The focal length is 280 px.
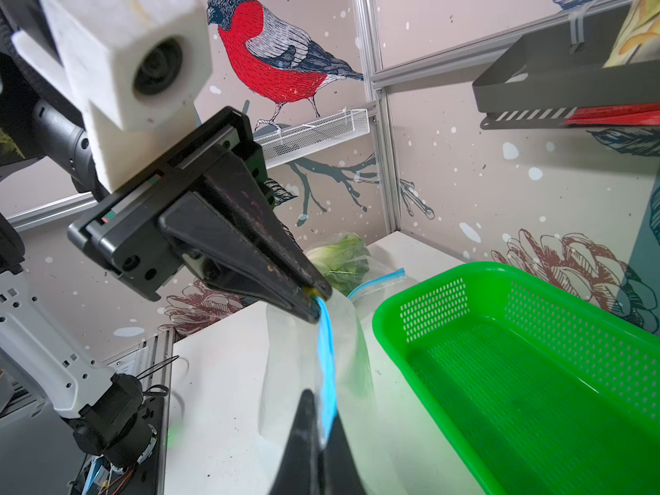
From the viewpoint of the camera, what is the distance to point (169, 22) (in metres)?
0.07

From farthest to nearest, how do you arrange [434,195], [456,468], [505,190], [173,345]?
[434,195] > [173,345] > [505,190] > [456,468]

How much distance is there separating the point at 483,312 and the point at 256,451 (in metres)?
0.45

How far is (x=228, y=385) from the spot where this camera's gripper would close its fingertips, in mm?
531

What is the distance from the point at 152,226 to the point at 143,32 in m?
0.08

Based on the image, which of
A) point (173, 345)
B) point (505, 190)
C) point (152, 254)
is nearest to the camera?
point (152, 254)

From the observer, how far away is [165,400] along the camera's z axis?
1.781ft

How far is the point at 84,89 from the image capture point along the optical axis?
0.08m

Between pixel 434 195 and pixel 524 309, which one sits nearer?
pixel 524 309

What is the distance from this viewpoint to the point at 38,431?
1.785 feet

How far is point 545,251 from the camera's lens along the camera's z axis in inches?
22.53

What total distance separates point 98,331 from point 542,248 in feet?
3.35

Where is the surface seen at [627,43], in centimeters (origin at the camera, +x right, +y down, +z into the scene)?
(27.7, -17.7, 27.5)

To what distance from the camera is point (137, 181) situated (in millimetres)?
125

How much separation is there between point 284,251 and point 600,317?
0.45m

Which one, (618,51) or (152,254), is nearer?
(152,254)

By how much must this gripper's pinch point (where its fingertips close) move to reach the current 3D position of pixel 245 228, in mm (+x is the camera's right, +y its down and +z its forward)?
(-37, -58, 41)

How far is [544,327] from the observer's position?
0.45 meters

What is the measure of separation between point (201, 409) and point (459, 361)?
467mm

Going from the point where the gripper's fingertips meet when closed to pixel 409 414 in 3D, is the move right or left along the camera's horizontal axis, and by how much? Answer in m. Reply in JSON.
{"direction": "right", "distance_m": 0.123}

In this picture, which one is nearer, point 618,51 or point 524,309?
point 618,51

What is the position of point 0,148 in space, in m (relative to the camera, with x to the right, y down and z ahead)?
(-0.220, -0.062, 0.171)

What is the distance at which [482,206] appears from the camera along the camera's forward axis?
26.09 inches

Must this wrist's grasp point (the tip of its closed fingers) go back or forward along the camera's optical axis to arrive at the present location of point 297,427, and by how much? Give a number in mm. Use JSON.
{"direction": "back", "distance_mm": 21}

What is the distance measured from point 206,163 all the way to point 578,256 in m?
0.64

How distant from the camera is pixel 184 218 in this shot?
4.77 inches

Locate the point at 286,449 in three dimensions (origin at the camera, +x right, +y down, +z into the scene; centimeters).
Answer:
(-1.1, 4.7, 6.9)
